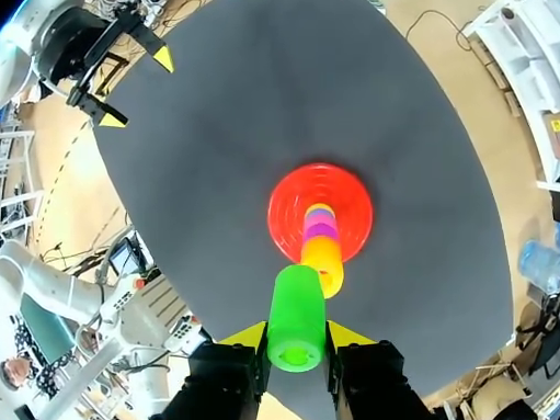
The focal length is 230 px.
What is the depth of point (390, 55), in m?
0.30
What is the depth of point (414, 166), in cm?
35.1
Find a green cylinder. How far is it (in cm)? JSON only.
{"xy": [297, 316], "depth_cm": 10.2}
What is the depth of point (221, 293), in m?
0.44
